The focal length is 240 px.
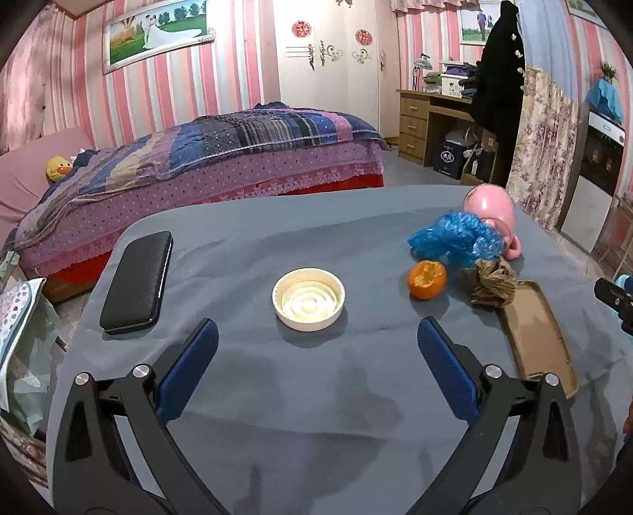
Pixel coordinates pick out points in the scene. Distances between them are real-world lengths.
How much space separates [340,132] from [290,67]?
155.0 centimetres

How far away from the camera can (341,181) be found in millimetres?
1195

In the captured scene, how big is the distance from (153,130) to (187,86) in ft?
2.091

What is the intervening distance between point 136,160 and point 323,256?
1.110m

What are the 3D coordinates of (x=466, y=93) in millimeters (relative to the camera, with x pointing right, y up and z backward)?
(1193, 1257, -1364)

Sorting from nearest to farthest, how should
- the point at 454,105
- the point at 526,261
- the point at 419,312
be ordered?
the point at 419,312, the point at 526,261, the point at 454,105

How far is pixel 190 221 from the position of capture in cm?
33.1

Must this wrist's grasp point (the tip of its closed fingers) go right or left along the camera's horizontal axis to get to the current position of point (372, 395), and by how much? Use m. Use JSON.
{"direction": "right", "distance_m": 0.040}

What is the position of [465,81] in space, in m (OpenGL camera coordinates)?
(1.194, 1.366, -1.318)

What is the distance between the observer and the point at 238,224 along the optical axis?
0.313 metres

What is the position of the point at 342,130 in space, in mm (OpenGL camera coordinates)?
(125, 577, -1056)

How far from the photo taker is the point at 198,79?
2.002m

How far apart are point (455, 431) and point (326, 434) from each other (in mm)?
90

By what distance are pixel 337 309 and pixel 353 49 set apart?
9.605 ft

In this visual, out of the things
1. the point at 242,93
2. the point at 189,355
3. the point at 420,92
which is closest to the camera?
the point at 189,355

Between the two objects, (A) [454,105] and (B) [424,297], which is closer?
(B) [424,297]

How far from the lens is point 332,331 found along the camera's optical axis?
193 millimetres

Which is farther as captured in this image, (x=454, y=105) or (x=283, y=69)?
(x=283, y=69)

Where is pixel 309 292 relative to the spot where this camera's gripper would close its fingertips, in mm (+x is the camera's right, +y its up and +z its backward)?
(-6, 0, -83)

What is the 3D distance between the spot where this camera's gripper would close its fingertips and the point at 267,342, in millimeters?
79

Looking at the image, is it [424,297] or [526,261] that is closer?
[424,297]

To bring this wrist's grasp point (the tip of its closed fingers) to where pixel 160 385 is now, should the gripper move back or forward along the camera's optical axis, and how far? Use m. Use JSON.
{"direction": "back", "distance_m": 0.072}

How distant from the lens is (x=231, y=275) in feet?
0.800

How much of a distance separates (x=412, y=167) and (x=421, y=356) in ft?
7.440

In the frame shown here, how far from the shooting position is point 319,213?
32.4 centimetres

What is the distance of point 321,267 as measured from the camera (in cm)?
25.2

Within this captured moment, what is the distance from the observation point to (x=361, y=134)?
3.573 feet
